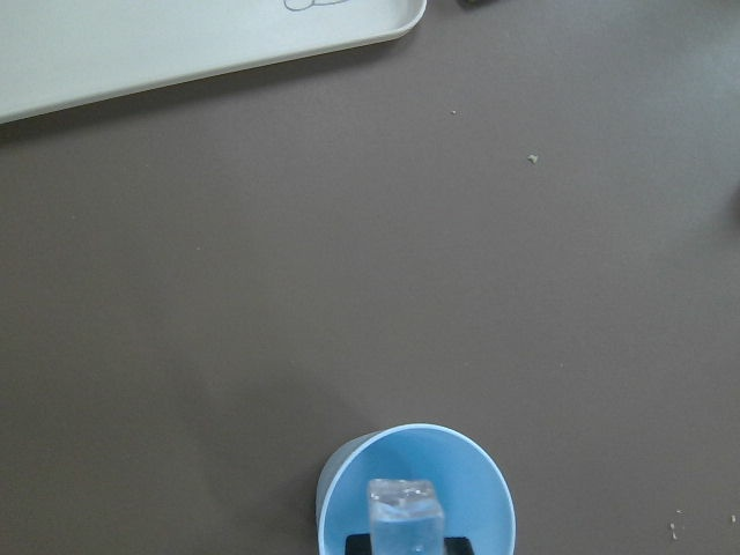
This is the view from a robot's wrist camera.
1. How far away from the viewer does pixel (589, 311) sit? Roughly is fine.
13 in
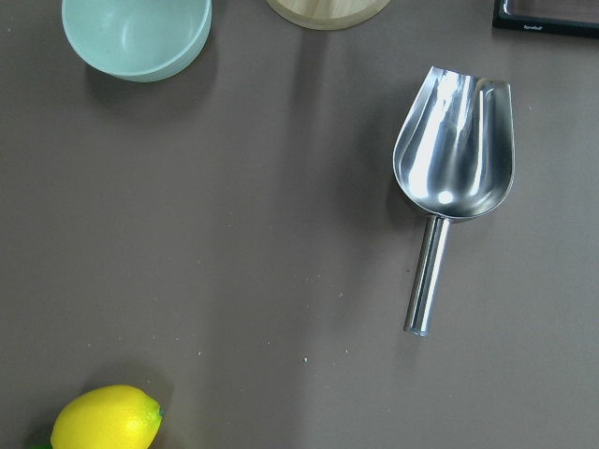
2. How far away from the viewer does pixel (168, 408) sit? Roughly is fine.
15 in
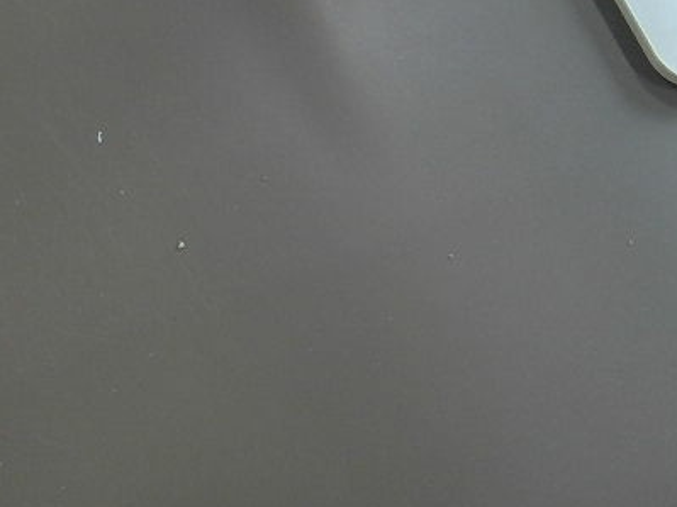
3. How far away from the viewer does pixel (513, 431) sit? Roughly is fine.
17 in
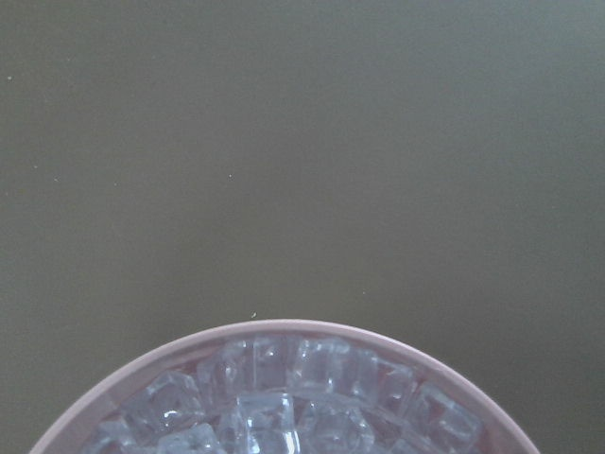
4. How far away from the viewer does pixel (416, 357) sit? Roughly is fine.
6 in
